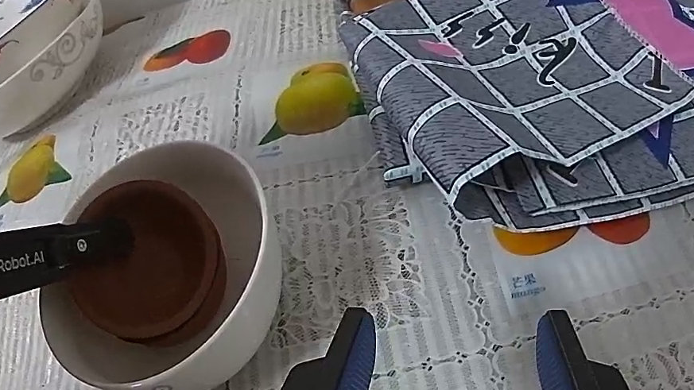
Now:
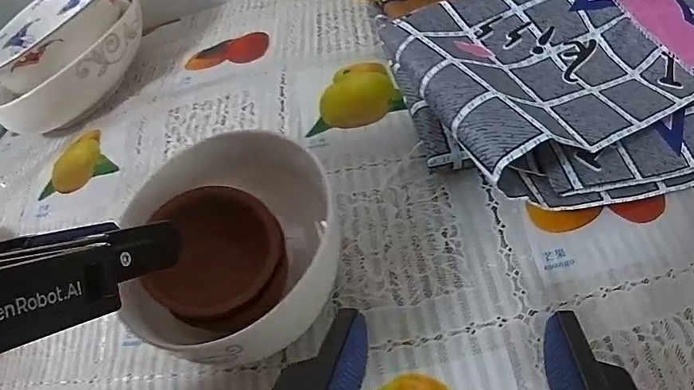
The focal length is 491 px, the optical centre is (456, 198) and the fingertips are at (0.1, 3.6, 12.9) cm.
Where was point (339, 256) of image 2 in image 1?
[285, 279]
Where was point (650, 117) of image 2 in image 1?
[634, 125]
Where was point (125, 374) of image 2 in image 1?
out of view
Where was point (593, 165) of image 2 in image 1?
[568, 180]
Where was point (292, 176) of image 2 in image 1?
[231, 190]
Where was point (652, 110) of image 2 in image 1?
[636, 116]
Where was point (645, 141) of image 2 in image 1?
[629, 152]
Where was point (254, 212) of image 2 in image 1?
[195, 225]
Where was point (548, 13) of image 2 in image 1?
[523, 9]
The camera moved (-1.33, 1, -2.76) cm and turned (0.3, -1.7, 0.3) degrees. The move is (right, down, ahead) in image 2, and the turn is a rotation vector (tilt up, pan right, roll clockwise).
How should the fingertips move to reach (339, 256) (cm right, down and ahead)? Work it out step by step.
In image 1: (285, 279)
Lens distortion: too large to triangulate
Estimated depth ≈ 21.5 cm
Right of the camera = (x - centre x) · depth / focal length = (339 - 456) · 21.5 / 491 = -5.1 cm
Down from the camera = (y - centre y) · depth / focal length = (256 - 198) · 21.5 / 491 = 2.5 cm
Offset = (right, down, depth) - fingertips = (-5.1, 2.5, 21.5) - (0.1, 3.6, 12.9) = (-5.2, -1.1, 8.6) cm
Between the fingers? no
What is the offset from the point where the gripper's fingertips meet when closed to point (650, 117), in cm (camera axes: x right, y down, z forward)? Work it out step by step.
In image 1: (634, 125)
Lens distortion: small
Corrected for the turn = (634, 125) rotated by (-0.3, 1.7, -0.3) degrees = (650, 126)
Disparity in y = 126 - 117 = 9 px, too small to triangulate
Estimated depth ≈ 26.6 cm
Right of the camera ≈ 11.3 cm
Down from the camera ≈ -4.7 cm
Offset = (right, down, depth) - fingertips = (11.3, -4.7, 26.6) - (0.1, 3.6, 12.9) = (11.2, -8.3, 13.7) cm
Between the fingers? no
